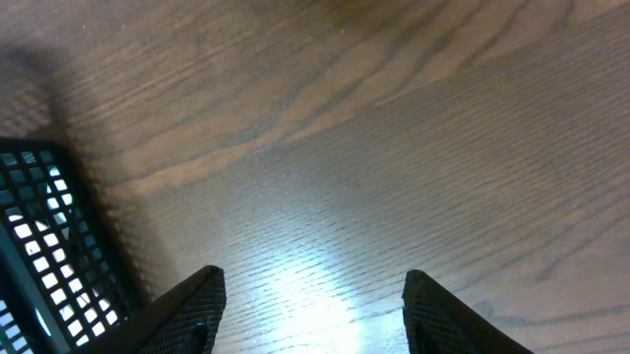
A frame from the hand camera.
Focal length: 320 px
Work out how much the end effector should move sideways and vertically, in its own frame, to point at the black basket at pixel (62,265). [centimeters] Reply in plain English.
The alignment correction needed for the black basket at pixel (62,265) in the gripper frame is 18 centimetres to the left and 8 centimetres down.
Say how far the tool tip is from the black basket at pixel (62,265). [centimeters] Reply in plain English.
The fingertips are 22 centimetres from the black basket at pixel (62,265).
